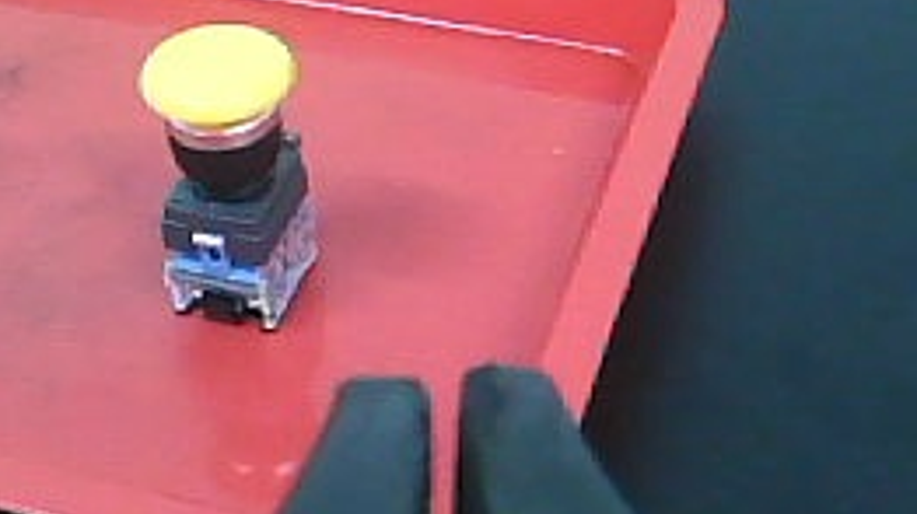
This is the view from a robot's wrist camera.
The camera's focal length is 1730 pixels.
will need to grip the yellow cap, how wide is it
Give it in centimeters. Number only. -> 3.9
